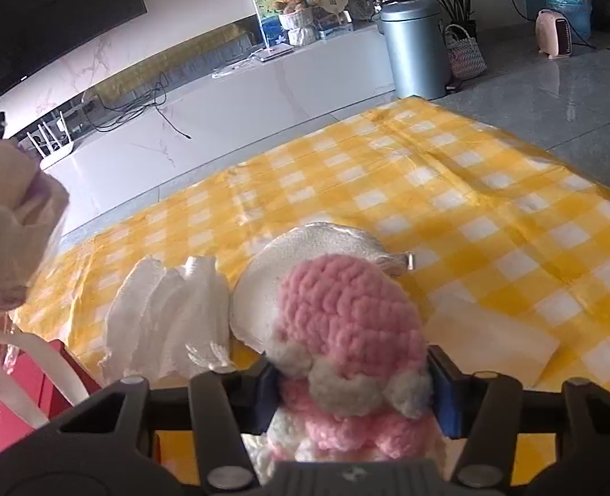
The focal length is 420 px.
### quick check: pixel (329,186) or the pink-and-white crocheted yarn toy located at (349,325) closer to cam? Answer in a sentence.
In the depth comparison of pixel (329,186) and the pink-and-white crocheted yarn toy located at (349,325), the closer one is the pink-and-white crocheted yarn toy located at (349,325).

### In this picture, how far from the camera is pixel (300,140), in cm? Answer in a sentence.
Pixel (300,140) has a depth from the camera of 58.9 cm.

### is the camera less than 70 cm away from pixel (321,41)
no

### Can you see whether pixel (545,308) or pixel (564,397) is farther from the camera? Answer in a sentence.
Of pixel (545,308) and pixel (564,397), the more remote from the camera is pixel (545,308).

### does pixel (78,210) sit further than 200 cm away from the lens
no

### How far is pixel (534,210) from where the picture was taken, in cm? Answer in a sentence.
The distance from the camera to pixel (534,210) is 33.7 cm.

### The pink-and-white crocheted yarn toy located at (349,325) and pixel (321,41): distance, in cm? Answer in a sentence.
The distance of the pink-and-white crocheted yarn toy located at (349,325) from pixel (321,41) is about 169.3 cm.

